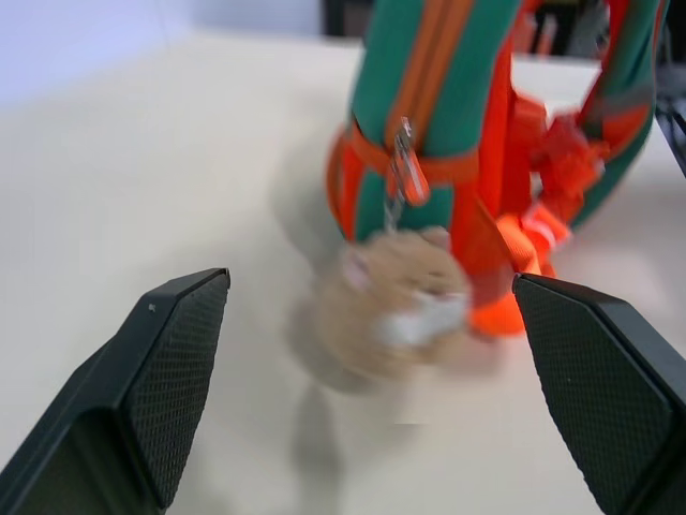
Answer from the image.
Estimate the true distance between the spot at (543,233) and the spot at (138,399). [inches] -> ~8.4 inches.
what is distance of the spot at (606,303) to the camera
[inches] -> ~2.9 inches.
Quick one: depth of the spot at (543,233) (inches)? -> ~8.7 inches.
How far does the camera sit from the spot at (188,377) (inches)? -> ~3.0 inches.
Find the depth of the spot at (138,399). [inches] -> ~2.4 inches.
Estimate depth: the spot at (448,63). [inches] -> ~6.4 inches.
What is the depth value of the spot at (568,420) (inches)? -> ~3.1 inches.
